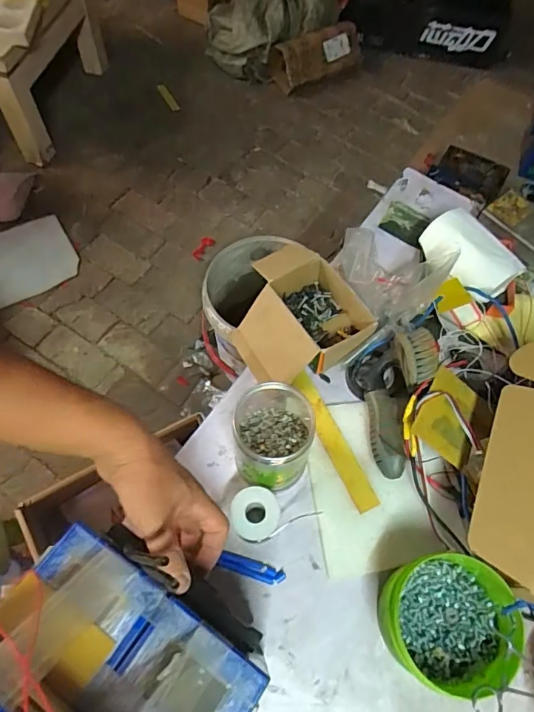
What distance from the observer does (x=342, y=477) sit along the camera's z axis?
1.824ft

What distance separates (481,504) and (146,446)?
33.5 cm

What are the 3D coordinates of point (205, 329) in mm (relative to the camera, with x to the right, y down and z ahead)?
(-189, -80, 1455)

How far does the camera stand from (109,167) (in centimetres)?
176.7

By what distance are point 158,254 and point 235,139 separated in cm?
59.5

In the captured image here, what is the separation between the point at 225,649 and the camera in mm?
359

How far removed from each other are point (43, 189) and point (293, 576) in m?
1.630

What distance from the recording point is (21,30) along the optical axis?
1410mm

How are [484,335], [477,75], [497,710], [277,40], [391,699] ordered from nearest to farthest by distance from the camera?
[497,710], [391,699], [484,335], [277,40], [477,75]

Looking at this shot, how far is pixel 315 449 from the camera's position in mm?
569

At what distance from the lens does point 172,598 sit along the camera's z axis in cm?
37.6

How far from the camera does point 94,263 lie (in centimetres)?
157.2

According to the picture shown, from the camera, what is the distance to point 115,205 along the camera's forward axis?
65.30 inches

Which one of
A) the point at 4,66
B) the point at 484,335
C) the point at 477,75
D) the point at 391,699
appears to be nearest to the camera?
the point at 391,699

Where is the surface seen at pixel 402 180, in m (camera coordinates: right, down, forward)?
(0.223, -0.287, 0.777)

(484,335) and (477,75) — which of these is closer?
(484,335)

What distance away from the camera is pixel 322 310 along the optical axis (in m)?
0.651

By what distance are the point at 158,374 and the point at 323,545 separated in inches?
38.32

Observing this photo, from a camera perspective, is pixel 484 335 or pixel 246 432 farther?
pixel 484 335

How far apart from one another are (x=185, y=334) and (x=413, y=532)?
1.052 meters

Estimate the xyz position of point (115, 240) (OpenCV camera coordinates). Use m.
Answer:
(-0.512, -0.391, 1.614)

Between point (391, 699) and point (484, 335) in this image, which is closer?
point (391, 699)

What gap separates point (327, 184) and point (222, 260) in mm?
730
